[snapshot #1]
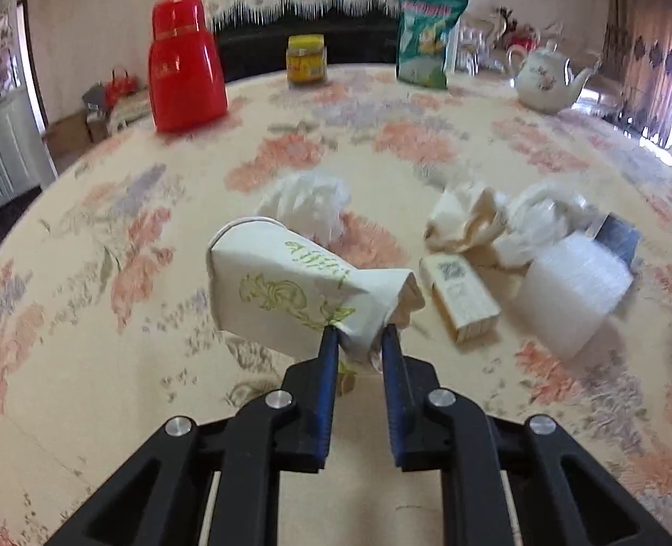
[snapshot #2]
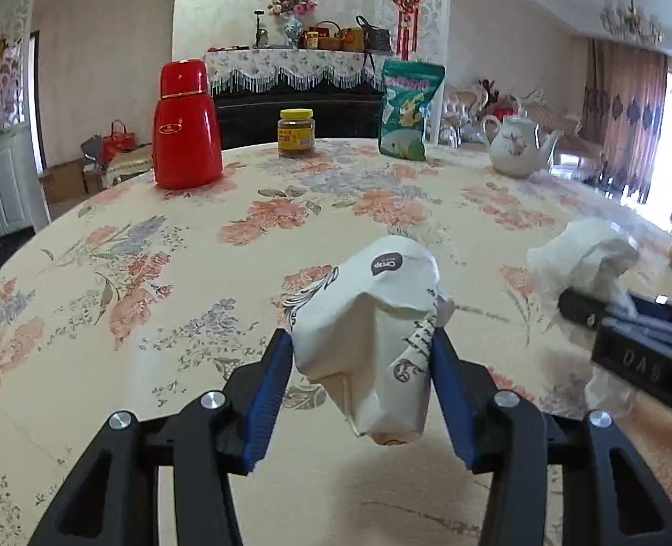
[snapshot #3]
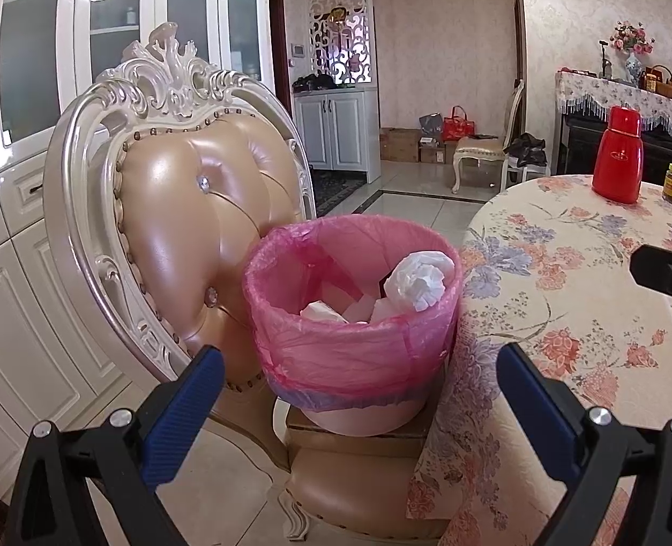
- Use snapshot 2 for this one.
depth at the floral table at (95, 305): 25.9 centimetres.
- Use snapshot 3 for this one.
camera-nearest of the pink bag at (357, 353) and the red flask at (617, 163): The pink bag.
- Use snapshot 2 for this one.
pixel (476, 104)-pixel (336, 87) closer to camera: Pixel (336, 87).
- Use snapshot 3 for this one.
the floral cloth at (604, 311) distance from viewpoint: 28.9 centimetres.
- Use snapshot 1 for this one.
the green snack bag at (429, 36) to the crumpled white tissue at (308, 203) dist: 57.2 centimetres.
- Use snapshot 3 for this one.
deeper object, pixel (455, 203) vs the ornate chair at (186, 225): Pixel (455, 203).
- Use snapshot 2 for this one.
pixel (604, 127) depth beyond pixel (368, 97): 117.1 centimetres.
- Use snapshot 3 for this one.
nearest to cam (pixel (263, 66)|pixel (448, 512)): Pixel (448, 512).
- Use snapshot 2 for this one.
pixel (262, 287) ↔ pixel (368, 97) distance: 254.1 centimetres.
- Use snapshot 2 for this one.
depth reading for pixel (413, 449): 16.7 centimetres.
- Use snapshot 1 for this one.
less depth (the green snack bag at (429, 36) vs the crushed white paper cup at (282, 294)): The crushed white paper cup.
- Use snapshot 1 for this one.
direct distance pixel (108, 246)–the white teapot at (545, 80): 79.3 centimetres.
